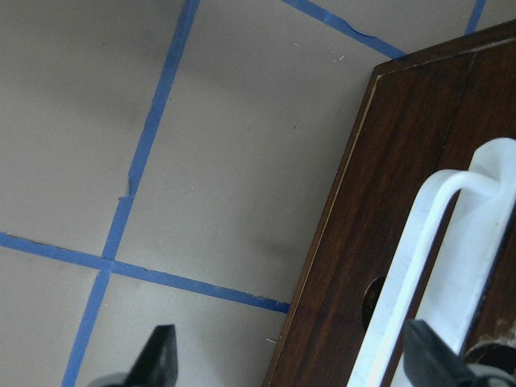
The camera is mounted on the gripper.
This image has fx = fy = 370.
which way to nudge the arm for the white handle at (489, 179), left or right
right

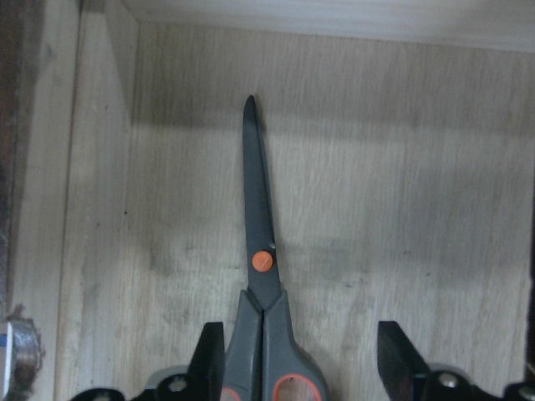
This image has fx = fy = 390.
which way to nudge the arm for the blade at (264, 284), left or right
left

